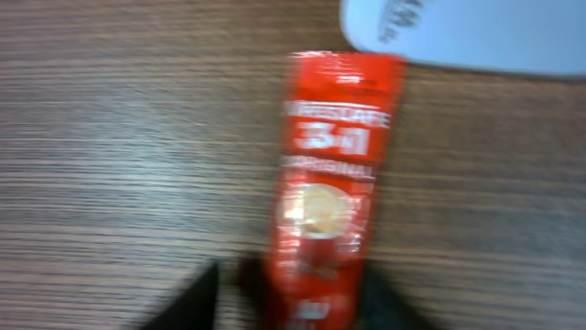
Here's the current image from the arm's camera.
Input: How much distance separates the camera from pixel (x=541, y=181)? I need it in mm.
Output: 101 millimetres
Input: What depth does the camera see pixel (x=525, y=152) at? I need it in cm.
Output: 10.2 centimetres
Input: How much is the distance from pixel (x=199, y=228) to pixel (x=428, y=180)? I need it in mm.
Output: 85 millimetres
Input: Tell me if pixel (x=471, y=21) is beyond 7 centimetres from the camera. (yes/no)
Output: yes
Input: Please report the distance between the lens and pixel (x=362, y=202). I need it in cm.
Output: 9.6 centimetres
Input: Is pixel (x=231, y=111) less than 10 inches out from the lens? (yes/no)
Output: yes
